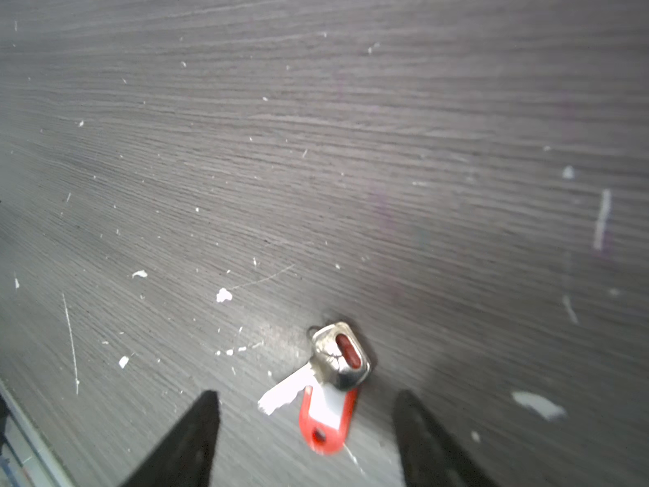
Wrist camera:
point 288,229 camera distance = 5.2in.
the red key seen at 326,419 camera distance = 4.7in.
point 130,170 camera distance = 7.2in.
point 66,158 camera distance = 8.6in.
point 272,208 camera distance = 5.3in.
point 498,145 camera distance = 3.9in.
